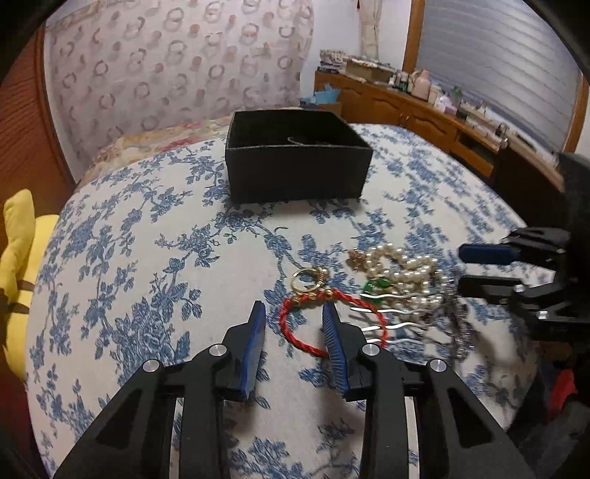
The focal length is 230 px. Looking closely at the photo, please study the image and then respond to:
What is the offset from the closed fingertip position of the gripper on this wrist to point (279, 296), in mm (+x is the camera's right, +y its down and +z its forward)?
(-10, -5, 15)

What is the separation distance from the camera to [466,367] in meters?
0.11

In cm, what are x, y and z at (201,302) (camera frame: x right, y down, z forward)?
(-6.2, 3.4, 13.9)

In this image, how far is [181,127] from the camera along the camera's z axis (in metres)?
1.06

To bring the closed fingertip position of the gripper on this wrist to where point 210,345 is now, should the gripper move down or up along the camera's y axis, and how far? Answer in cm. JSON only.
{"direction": "down", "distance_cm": 2.1}

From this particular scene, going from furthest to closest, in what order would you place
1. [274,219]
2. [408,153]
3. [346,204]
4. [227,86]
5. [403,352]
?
[227,86] > [408,153] > [346,204] > [274,219] > [403,352]

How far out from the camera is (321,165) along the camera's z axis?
0.19 m

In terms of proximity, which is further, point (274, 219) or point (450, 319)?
point (274, 219)

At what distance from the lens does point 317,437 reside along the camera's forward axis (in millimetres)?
89

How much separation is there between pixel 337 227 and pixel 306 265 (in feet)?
0.17

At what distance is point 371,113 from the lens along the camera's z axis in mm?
1426

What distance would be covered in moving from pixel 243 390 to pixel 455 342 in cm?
14.6

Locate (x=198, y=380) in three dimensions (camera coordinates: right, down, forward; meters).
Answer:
(-0.032, 0.043, 0.062)

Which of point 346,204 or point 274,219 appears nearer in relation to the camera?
point 274,219

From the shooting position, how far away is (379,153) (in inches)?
12.17

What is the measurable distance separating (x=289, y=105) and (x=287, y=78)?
0.29 meters

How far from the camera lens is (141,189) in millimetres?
222

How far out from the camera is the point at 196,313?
0.13 m

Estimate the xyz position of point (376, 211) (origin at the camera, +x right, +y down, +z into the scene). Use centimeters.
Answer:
(8.0, -3.8, 21.0)

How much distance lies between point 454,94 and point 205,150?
1.73 m

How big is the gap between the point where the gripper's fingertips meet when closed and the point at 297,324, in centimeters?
1.1

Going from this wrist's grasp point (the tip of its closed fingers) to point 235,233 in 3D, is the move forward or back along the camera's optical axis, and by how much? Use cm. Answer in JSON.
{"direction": "forward", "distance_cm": 5.0}

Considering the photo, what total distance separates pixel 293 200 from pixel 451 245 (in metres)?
0.17

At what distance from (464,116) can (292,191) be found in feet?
5.67

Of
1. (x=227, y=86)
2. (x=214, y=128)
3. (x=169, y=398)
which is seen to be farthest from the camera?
(x=227, y=86)

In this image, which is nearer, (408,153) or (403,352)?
(403,352)

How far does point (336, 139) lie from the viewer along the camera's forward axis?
0.25 metres
